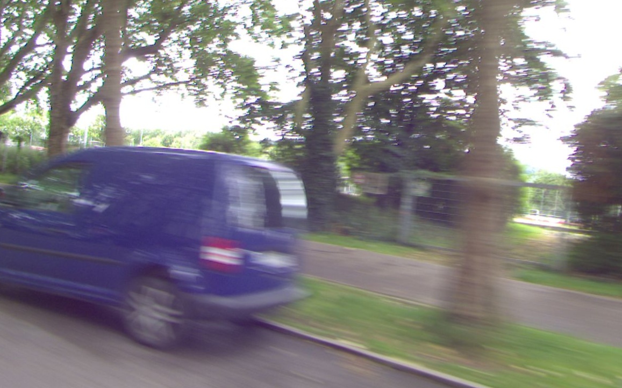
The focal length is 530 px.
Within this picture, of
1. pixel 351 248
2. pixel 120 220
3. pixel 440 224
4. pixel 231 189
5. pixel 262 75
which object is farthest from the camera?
pixel 262 75

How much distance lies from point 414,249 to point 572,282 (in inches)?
173

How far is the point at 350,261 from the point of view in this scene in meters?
11.4

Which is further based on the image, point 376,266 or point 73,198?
point 376,266

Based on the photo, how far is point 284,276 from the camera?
5562 mm

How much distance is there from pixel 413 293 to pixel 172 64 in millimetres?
23964

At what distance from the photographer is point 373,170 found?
65.5 ft

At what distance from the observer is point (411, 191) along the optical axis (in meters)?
15.6

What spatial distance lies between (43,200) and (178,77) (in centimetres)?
2790

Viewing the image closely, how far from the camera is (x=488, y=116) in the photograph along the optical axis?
5.99 meters

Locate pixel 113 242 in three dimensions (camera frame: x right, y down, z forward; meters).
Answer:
(-1.88, 0.45, 5.18)

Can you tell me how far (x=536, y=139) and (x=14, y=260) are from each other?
1894 centimetres

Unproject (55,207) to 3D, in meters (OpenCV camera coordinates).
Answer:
(-2.65, 0.14, 5.69)

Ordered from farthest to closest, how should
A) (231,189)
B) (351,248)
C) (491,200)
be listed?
(351,248)
(491,200)
(231,189)

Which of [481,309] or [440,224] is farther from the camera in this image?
[440,224]

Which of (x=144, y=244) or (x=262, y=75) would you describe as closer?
(x=144, y=244)

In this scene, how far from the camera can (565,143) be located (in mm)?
13492

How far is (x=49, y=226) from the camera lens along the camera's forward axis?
18.2 feet

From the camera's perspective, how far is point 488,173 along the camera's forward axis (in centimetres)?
593

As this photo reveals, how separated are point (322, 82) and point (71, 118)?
1365cm

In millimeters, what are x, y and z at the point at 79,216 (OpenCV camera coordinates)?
(-2286, 215, 5402)

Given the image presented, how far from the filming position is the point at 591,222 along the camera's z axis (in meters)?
13.0

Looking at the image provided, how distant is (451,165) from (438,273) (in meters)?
15.3
